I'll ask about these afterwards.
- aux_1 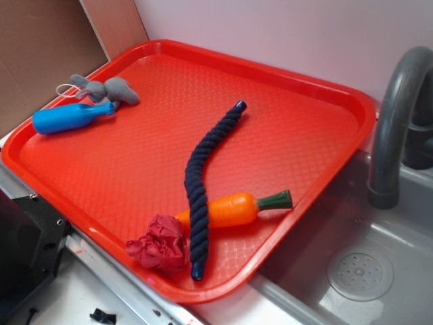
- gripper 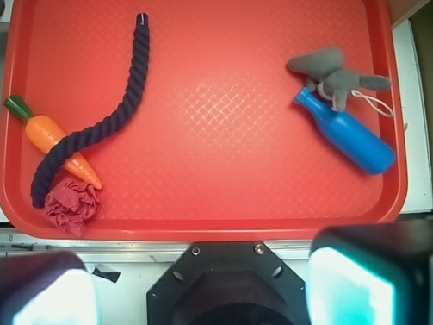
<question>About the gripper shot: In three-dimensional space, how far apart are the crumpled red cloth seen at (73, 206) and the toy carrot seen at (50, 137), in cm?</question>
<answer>roughly 8.6 centimetres</answer>
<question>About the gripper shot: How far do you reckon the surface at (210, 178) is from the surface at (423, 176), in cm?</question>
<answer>roughly 28.4 centimetres</answer>
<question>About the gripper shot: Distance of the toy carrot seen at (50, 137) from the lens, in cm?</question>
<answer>roughly 30.6 centimetres</answer>
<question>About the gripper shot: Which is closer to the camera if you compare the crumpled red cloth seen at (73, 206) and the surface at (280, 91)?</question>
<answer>the crumpled red cloth seen at (73, 206)</answer>
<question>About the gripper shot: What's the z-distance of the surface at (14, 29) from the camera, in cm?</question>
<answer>roughly 32.2 centimetres</answer>
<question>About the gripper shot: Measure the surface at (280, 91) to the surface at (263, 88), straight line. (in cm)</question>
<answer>roughly 2.2 centimetres</answer>
